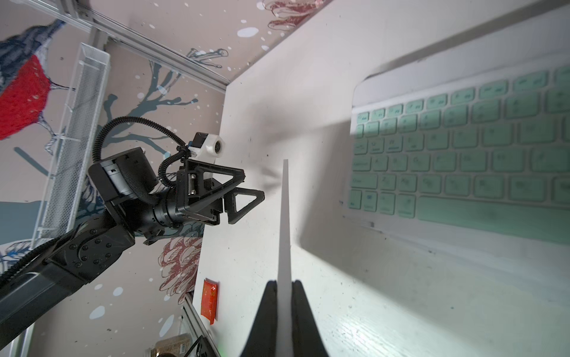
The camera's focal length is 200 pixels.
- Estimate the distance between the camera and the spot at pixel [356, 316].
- 23 centimetres
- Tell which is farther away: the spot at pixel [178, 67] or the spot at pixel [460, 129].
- The spot at pixel [178, 67]
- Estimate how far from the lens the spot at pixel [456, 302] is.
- 17 centimetres
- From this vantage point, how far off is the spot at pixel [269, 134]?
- 45 centimetres
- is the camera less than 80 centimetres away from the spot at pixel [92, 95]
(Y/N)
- Y
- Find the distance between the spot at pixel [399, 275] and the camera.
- 21 centimetres
